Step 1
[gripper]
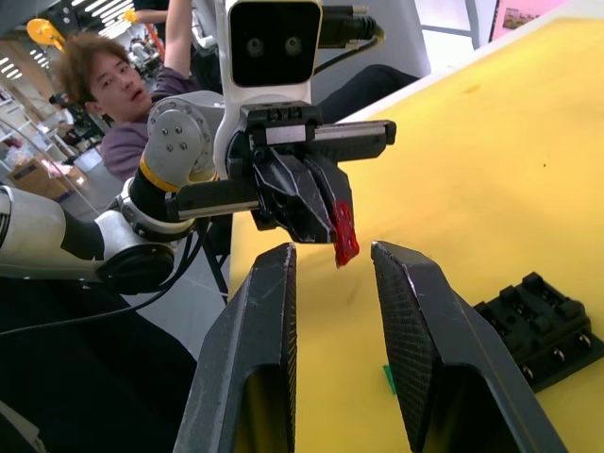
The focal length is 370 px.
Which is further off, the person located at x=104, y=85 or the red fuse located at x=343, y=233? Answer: The person
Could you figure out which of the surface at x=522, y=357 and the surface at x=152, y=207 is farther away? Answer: The surface at x=152, y=207
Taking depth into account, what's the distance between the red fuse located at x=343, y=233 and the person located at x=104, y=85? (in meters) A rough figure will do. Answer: Approximately 1.04m
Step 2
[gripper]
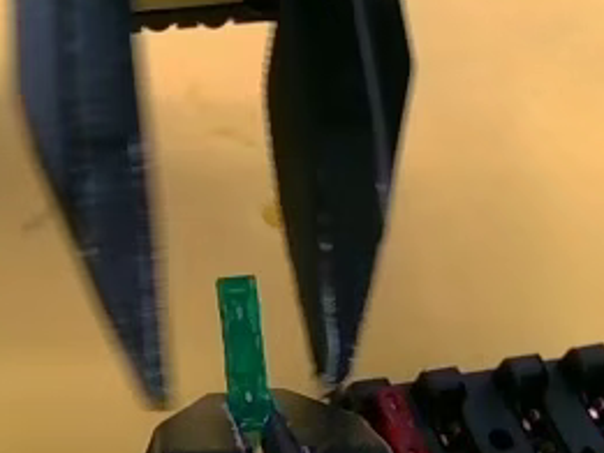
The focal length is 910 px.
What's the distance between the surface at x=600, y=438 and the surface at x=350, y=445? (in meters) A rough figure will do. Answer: Approximately 0.12m
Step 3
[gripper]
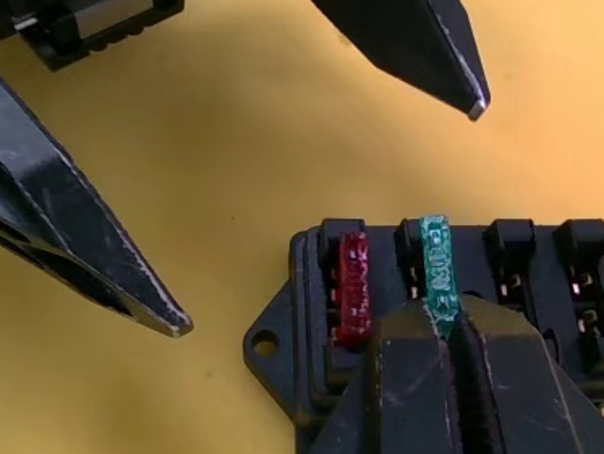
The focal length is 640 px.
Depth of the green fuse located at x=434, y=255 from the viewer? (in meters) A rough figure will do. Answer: Approximately 0.11m
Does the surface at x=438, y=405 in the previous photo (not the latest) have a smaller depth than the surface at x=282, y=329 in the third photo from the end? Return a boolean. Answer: False
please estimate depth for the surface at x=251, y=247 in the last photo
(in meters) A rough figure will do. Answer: Approximately 0.15m
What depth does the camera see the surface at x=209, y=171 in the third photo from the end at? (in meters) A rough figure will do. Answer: Approximately 0.29m
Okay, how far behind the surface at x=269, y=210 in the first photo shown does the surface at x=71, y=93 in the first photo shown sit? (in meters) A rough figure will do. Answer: Approximately 0.77m
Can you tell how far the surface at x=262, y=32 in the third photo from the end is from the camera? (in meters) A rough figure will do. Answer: Approximately 0.17m
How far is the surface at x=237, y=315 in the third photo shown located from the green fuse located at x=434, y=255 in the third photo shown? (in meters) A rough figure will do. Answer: Approximately 0.05m
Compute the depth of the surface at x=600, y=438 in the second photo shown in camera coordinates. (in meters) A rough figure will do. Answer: Approximately 0.18m
